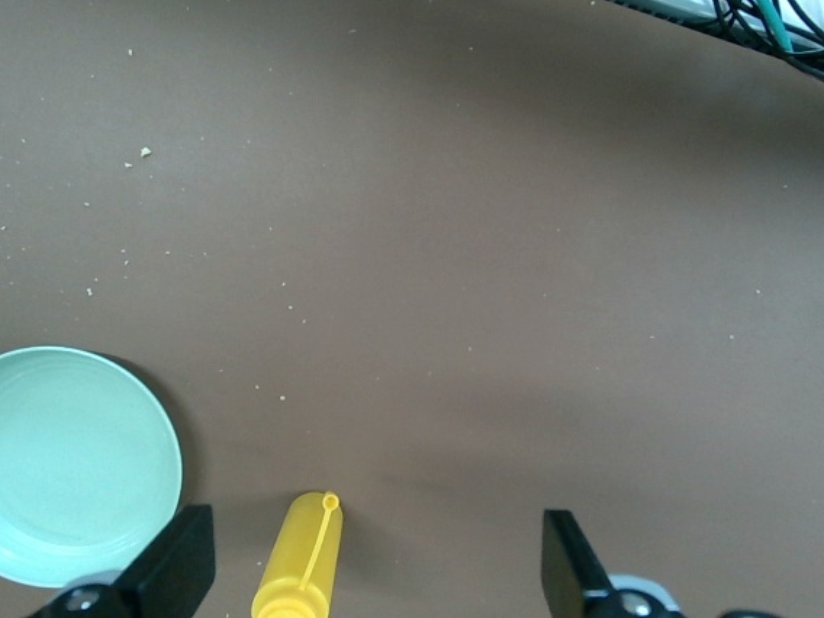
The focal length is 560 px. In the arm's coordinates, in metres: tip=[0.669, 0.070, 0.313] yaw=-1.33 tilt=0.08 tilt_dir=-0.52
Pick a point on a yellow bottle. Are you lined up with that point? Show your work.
Yellow bottle: at (295, 589)
Where the gripper would land: (384, 365)
Offset right in the picture: about -0.057 m
Offset up in the picture: about -0.118 m
Picture right, in the arm's axes = (cos(yaw), sin(yaw)) = (cos(-1.33), sin(-1.33)) = (0.238, -0.971)
Picture up, in the arm's axes = (-sin(yaw), cos(yaw)) = (0.971, 0.238)
Move = offset right * picture right + offset up * picture up = -0.057 * (0.238, -0.971) + (-0.118) * (0.971, 0.238) = (-0.128, 0.027) m
New position = tip + move = (0.669, 0.070) + (-0.128, 0.027) = (0.541, 0.097) m
Distance to move = sqrt((-0.128)^2 + 0.027^2) = 0.131 m
Lined up (within 0.02 m)? 0.131 >= 0.02, so no
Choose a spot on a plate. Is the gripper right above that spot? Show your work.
Plate: at (66, 453)
Where the gripper would land: (384, 365)
Offset right in the picture: about -0.266 m
Offset up in the picture: about -0.069 m
Picture right, in the arm's axes = (cos(yaw), sin(yaw)) = (cos(-1.33), sin(-1.33)) = (0.238, -0.971)
Picture up, in the arm's axes = (-sin(yaw), cos(yaw)) = (0.971, 0.238)
Move = offset right * picture right + offset up * picture up = -0.266 * (0.238, -0.971) + (-0.069) * (0.971, 0.238) = (-0.130, 0.242) m
New position = tip + move = (0.669, 0.070) + (-0.130, 0.242) = (0.539, 0.312) m
Distance to move = sqrt((-0.130)^2 + 0.242^2) = 0.275 m
Lined up (within 0.02 m)? 0.275 >= 0.02, so no
